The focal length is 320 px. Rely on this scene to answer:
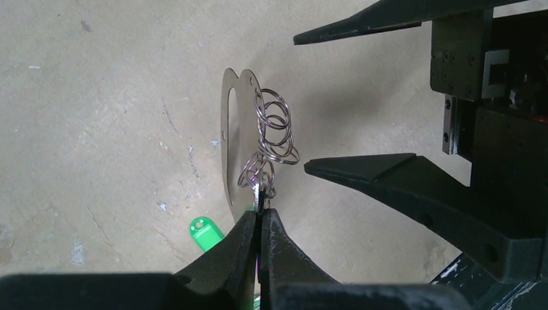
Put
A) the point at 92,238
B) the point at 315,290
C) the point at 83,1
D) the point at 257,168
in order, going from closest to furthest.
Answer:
the point at 315,290 < the point at 257,168 < the point at 83,1 < the point at 92,238

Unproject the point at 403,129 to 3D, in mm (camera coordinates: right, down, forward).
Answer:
(111, -22, 278)

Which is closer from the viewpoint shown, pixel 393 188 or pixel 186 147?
pixel 393 188

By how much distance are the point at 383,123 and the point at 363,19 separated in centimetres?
14.2

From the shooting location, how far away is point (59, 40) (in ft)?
0.853

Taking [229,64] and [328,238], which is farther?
[328,238]

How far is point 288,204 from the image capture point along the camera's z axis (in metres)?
0.282

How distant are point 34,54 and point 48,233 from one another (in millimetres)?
149

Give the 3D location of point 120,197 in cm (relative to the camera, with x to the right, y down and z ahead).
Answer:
(-13.1, 3.6, 27.7)

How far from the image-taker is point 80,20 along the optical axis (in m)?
0.259

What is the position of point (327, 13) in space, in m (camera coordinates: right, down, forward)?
(0.044, -0.115, 0.264)

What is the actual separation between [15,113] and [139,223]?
13.3 cm

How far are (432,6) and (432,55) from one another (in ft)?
0.208

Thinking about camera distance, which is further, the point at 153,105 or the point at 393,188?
the point at 153,105

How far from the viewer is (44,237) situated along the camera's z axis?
0.279 meters

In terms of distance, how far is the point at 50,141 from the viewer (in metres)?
0.269

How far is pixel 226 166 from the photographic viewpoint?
26.4 centimetres

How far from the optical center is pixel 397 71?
27.1 cm

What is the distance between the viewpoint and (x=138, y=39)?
0.262m

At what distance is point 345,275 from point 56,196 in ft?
0.861

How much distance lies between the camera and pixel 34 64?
0.858ft

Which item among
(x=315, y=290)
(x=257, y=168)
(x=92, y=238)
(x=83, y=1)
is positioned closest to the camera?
(x=315, y=290)

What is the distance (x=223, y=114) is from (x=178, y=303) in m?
0.238
